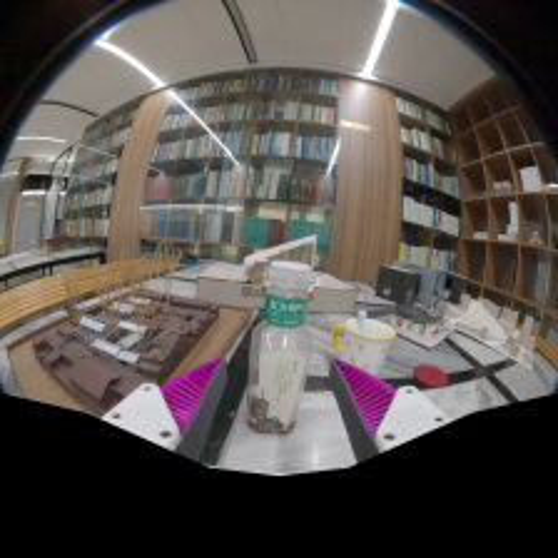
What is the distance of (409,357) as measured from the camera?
1.390 ft

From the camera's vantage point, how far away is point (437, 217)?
6.405 feet

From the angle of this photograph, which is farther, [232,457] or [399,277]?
[399,277]

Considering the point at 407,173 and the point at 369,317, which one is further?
the point at 407,173

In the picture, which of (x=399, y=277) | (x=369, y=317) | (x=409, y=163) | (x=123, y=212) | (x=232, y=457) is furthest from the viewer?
(x=123, y=212)

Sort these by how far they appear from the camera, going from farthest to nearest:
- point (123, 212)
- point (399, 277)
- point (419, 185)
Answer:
point (123, 212)
point (419, 185)
point (399, 277)

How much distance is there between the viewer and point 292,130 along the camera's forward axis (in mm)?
2021

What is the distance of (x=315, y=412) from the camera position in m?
0.27

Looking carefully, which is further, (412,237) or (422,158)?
(412,237)

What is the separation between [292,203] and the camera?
6.868 ft

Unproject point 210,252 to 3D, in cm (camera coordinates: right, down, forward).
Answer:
(-78.1, -28.9, 237.9)

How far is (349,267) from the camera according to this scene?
2.12 m

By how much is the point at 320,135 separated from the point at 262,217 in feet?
3.94

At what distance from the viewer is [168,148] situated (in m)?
2.11

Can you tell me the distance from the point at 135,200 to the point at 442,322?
3185 mm

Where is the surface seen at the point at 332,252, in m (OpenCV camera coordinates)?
(0.527, -0.253, 2.113)

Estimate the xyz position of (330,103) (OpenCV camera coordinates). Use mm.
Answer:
(594, -2053, 1871)

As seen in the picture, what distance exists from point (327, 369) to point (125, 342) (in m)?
0.36

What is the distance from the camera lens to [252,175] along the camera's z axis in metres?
2.09

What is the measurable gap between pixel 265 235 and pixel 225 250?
504mm

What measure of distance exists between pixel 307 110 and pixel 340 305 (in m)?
2.30

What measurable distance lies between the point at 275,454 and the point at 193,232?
2382 mm

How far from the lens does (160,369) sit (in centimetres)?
25.2
